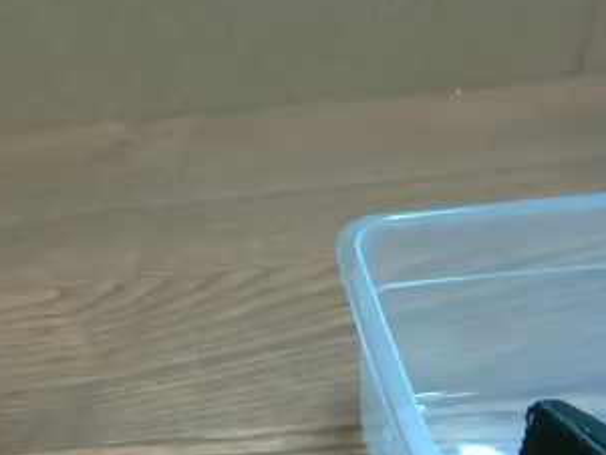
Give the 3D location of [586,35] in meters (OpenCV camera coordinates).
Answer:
(0.258, -0.178, 0.634)

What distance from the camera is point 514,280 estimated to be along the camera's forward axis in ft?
0.980

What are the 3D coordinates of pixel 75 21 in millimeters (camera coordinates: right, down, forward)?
(-198, -180, 539)

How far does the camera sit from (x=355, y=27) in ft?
1.933

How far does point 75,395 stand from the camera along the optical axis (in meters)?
0.316

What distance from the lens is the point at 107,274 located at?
1.307 feet

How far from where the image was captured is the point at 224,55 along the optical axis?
582mm

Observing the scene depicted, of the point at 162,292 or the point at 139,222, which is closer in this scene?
the point at 162,292

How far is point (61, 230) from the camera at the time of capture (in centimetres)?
44.2

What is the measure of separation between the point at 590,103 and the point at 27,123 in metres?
0.506

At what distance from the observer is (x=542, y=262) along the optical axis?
296 mm

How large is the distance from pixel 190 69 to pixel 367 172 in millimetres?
197

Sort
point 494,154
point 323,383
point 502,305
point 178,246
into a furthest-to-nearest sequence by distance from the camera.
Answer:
1. point 494,154
2. point 178,246
3. point 323,383
4. point 502,305

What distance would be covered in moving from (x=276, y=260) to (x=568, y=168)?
23.8 cm

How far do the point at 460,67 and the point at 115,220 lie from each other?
0.360m

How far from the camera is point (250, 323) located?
1.187 ft

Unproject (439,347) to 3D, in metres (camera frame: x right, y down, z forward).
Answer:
(0.060, 0.054, 0.309)

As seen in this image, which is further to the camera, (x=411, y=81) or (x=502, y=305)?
(x=411, y=81)

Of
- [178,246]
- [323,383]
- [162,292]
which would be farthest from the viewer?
[178,246]

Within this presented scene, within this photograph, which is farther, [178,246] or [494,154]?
[494,154]

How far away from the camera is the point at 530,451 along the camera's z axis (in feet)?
0.331

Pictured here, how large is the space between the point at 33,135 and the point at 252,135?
8.05 inches

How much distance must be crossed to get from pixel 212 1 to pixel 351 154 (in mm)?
180
